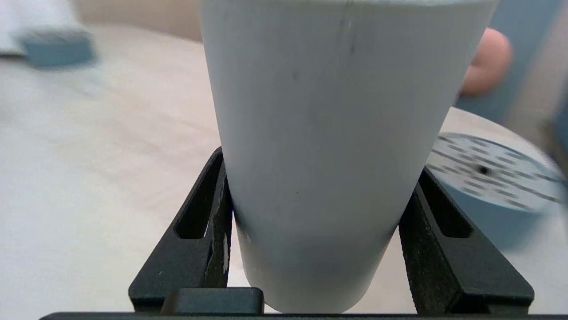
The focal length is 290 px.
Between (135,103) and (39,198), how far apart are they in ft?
0.833

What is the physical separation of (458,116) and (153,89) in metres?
0.562

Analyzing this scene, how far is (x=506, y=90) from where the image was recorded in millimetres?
998

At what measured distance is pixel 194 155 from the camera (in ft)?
1.239

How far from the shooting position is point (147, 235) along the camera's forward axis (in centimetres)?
26.4

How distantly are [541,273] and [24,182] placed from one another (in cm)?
51.7

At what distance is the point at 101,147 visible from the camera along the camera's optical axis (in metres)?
0.388

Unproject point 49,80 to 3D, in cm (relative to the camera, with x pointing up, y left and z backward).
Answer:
(17.3, 48.0, -59.4)

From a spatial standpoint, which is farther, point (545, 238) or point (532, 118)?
point (532, 118)

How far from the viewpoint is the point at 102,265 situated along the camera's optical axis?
23.6 cm

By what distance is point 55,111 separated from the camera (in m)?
0.479

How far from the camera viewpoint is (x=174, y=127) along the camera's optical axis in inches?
17.30

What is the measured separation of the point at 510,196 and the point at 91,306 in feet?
1.127

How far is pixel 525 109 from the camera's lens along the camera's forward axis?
3.294 ft

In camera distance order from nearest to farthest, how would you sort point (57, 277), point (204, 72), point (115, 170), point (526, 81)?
1. point (57, 277)
2. point (115, 170)
3. point (204, 72)
4. point (526, 81)

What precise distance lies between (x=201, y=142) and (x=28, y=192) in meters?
0.196

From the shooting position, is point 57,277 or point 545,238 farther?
point 545,238

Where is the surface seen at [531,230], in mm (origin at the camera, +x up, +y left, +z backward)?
(-59, -221, -254)

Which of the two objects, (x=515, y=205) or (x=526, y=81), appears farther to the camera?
(x=526, y=81)

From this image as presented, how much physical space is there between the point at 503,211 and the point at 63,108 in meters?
0.624

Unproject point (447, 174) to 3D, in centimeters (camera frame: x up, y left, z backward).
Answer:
(-0.9, -15.3, -26.9)

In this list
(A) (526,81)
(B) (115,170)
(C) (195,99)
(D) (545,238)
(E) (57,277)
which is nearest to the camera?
(E) (57,277)

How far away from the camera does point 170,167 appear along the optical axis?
35.4 centimetres
